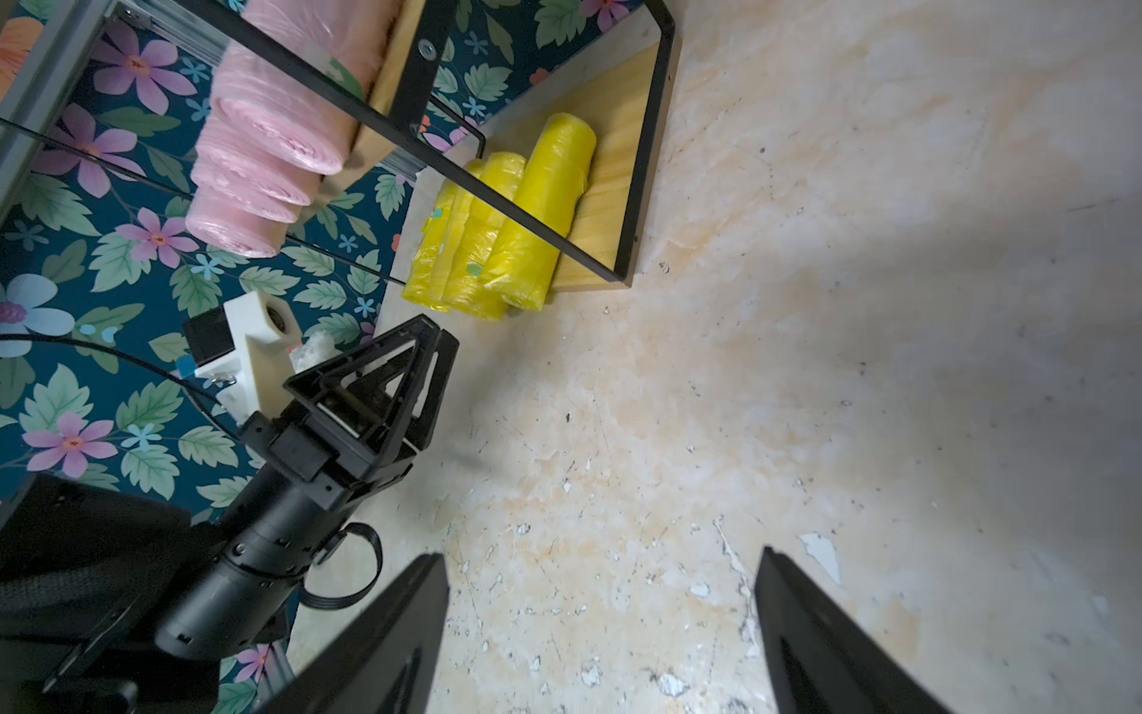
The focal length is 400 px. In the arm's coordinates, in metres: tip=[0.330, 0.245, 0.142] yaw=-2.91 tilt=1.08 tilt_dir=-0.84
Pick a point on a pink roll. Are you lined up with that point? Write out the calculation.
Pink roll: at (220, 224)
Going straight down, the gripper lands at: (782, 559)
Gap right in the image ≈ -0.258 m
Gap up in the image ≈ 0.186 m
Image right, in the arm's axes = (cos(yaw), sin(yaw)) = (cos(-2.91), sin(-2.91)) = (-0.973, -0.230)
Image up, in the arm's axes = (-sin(yaw), cos(yaw)) = (0.230, -0.973)
Move = gap right × image right + gap up × image up = -0.258 × (-0.973, -0.230) + 0.186 × (0.230, -0.973) = (0.294, -0.122) m
Target = tip + move = (0.330, 0.245) + (0.294, -0.122) = (0.624, 0.123) m
Distance to move = √(0.294² + (-0.122)²) = 0.318 m
Lined up (within 0.02 m)? 0.318 ≥ 0.02, so no
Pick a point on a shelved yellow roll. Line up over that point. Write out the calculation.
Shelved yellow roll: at (466, 296)
Going straight down, the gripper lands at: (782, 559)
Gap right in the image ≈ -0.201 m
Gap up in the image ≈ 0.182 m
Image right, in the arm's axes = (cos(yaw), sin(yaw)) = (cos(-2.91), sin(-2.91)) = (-0.973, -0.230)
Image up, in the arm's axes = (-sin(yaw), cos(yaw)) = (0.230, -0.973)
Move = gap right × image right + gap up × image up = -0.201 × (-0.973, -0.230) + 0.182 × (0.230, -0.973) = (0.237, -0.131) m
Target = tip + move = (0.330, 0.245) + (0.237, -0.131) = (0.567, 0.114) m
Distance to move = √(0.237² + (-0.131)²) = 0.271 m
Already lined up (within 0.02 m)? 0.271 ≥ 0.02, so no
